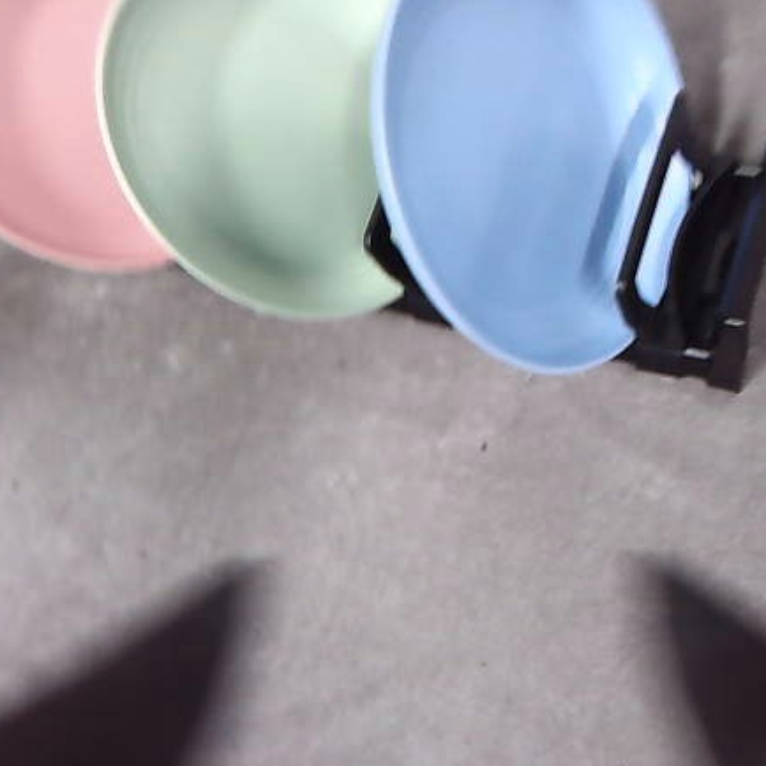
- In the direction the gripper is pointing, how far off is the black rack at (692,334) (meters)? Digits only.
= 0.265
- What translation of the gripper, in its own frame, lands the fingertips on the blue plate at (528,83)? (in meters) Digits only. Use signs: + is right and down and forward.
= 0.037, -0.071, 0.282
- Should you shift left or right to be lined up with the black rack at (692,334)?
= right
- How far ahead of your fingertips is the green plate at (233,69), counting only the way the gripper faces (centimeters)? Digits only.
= 33.5
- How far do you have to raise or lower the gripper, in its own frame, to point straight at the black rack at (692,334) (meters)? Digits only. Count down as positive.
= 0.043
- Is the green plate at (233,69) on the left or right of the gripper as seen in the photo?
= left
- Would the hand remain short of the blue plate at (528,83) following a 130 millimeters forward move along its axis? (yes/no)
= Yes.
